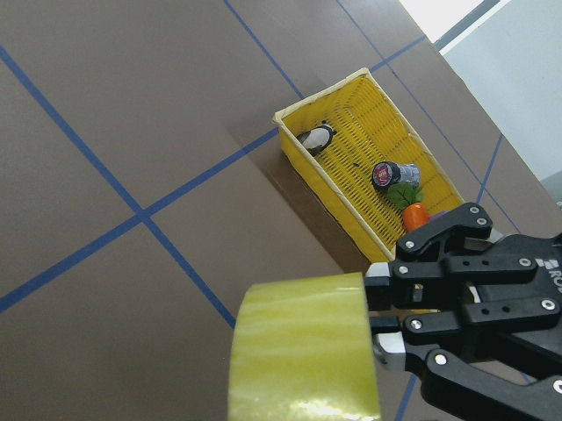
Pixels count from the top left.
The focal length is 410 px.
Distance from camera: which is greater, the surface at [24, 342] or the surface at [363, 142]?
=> surface at [363, 142]
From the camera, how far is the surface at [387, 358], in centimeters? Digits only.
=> 18.6
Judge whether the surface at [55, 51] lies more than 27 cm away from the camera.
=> Yes.
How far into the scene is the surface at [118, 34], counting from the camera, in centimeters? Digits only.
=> 52.3
